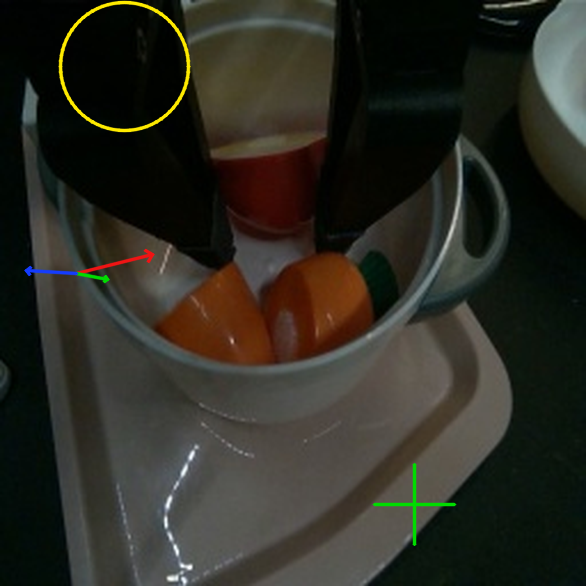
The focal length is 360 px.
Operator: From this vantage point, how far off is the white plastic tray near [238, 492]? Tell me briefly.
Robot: It's 0.132 metres away.
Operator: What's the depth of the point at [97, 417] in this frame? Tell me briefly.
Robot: 0.141 metres or so.
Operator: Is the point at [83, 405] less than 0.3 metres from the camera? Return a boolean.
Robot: true
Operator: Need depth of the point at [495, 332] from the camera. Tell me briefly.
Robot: Close to 0.152 metres.
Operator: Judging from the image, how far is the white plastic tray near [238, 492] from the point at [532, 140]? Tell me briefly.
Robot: ~0.172 metres
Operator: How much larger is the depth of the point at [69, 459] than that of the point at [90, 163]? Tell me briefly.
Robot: It's 0.059 metres farther away.
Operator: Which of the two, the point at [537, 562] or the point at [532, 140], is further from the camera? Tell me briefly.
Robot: The point at [532, 140], I'd say.
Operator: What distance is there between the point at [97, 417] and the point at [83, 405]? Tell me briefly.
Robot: Approximately 0.007 metres.
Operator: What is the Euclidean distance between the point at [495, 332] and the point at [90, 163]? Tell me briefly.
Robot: Around 0.154 metres, point to point.
